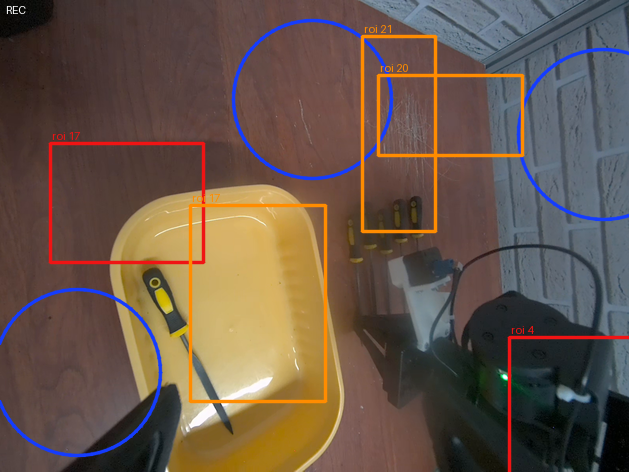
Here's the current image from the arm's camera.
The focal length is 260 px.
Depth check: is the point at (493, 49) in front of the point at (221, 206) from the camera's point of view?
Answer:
no
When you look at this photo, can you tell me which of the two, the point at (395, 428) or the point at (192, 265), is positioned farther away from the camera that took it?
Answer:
point at (395, 428)
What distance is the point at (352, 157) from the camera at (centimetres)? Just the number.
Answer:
37.9
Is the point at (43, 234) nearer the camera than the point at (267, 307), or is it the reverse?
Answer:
point at (43, 234)
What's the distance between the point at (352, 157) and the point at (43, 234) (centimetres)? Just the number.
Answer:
33.9
